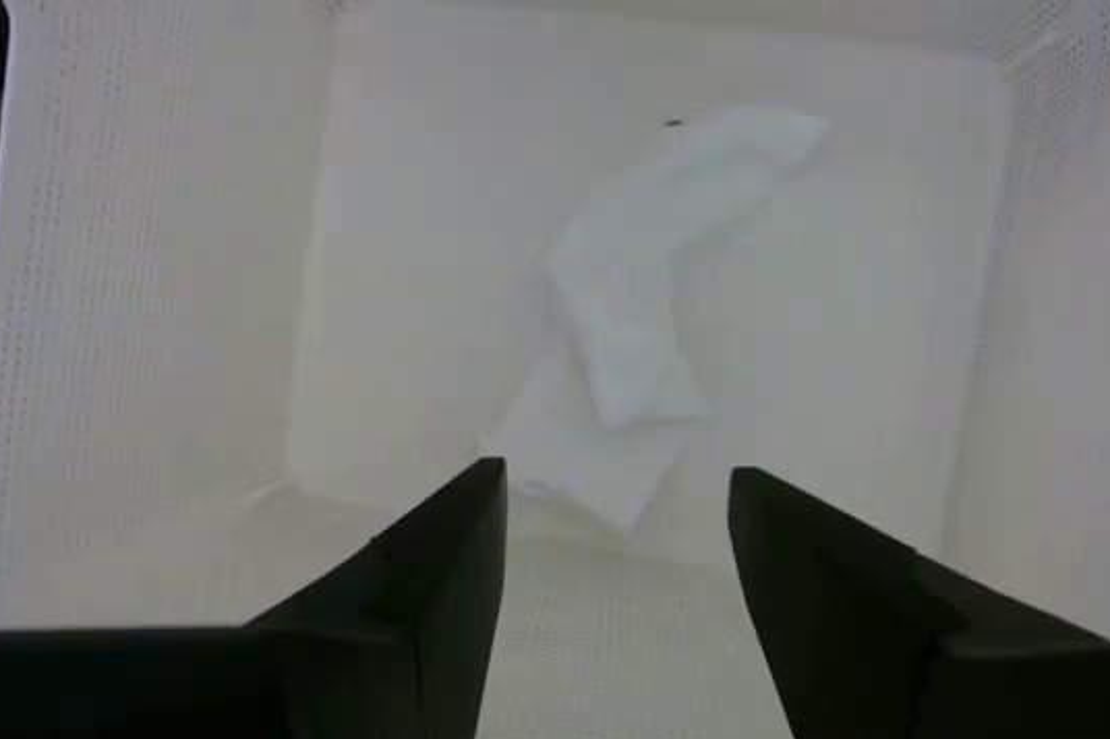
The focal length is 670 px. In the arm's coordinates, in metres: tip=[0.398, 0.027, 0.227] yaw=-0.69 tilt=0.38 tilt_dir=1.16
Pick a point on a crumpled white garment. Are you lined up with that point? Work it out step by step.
Crumpled white garment: pixel (640, 330)
Going straight down, the gripper lands at: (631, 419)
Gap right in the image ≈ 0.004 m
Gap up in the image ≈ 0.045 m
Image right, in the arm's axes = (cos(yaw), sin(yaw)) = (cos(-0.69), sin(-0.69)) = (0.771, -0.637)
Image up, in the arm's axes = (-sin(yaw), cos(yaw)) = (0.637, 0.771)
Move = gap right × image right + gap up × image up = 0.004 × (0.771, -0.637) + 0.045 × (0.637, 0.771) = (0.032, 0.032) m
Target = tip + move = (0.398, 0.027) + (0.032, 0.032) = (0.430, 0.059) m
Distance to move = √(0.032² + 0.032²) = 0.045 m
Lined up (within 0.02 m)? 0.045 ≥ 0.02, so no
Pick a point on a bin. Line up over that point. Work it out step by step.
Bin: pixel (143, 311)
Going straight down, the gripper lands at: (631, 419)
Gap right in the image ≈ -0.183 m
Gap up in the image ≈ 0.044 m
Image right, in the arm's axes = (cos(yaw), sin(yaw)) = (cos(-0.69), sin(-0.69)) = (0.771, -0.637)
Image up, in the arm's axes = (-sin(yaw), cos(yaw)) = (0.637, 0.771)
Move = gap right × image right + gap up × image up = -0.183 × (0.771, -0.637) + 0.044 × (0.637, 0.771) = (-0.113, 0.150) m
Target = tip + move = (0.398, 0.027) + (-0.113, 0.150) = (0.285, 0.177) m
Distance to move = √((-0.113)² + 0.150²) = 0.188 m
Lined up already (within 0.02 m)? 0.188 ≥ 0.02, so no
